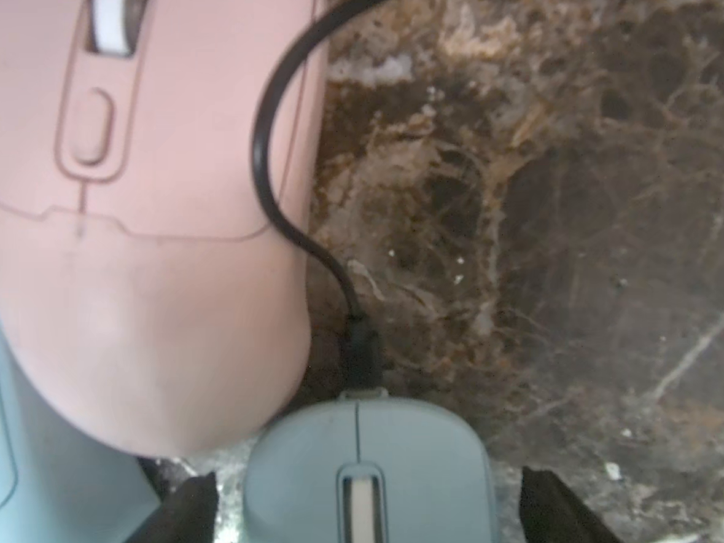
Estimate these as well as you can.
the pale-blue plastic mouse at [366, 534] z distance from camera = 86 millimetres
deeper of the surface at [255, 118] and the brown marble tabletop at [675, 215] = The brown marble tabletop at [675, 215]
the brown marble tabletop at [675, 215] to the surface at [681, 267] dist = 12 millimetres
distance from camera to the pink mouse at [147, 182] = 60 millimetres
camera depth of the surface at [368, 427] = 90 millimetres
camera range to the surface at [413, 151] = 91 millimetres
